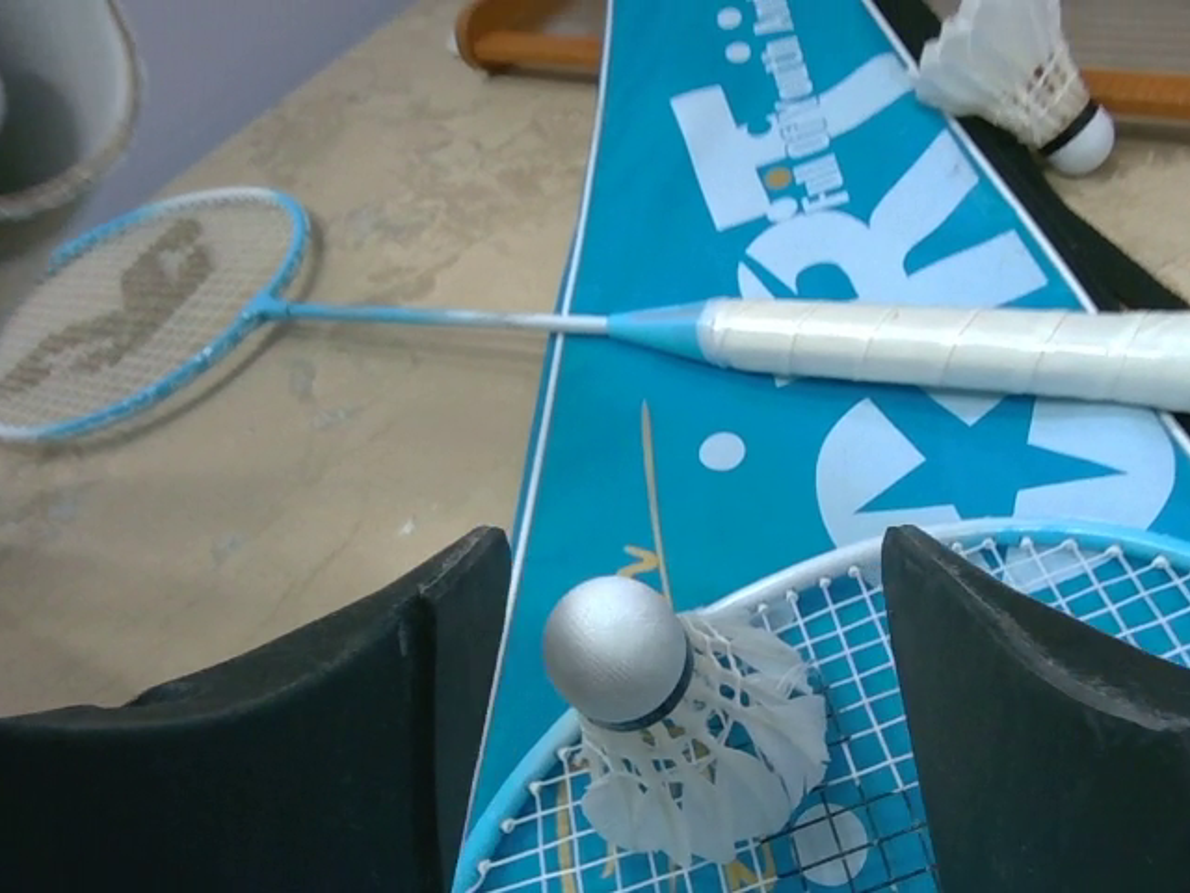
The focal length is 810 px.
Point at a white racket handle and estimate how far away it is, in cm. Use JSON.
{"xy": [1112, 358], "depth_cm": 23.2}
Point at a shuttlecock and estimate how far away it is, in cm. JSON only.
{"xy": [701, 754], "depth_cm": 16.8}
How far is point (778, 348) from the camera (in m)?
0.278
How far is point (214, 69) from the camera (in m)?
0.592
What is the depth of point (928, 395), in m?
0.272
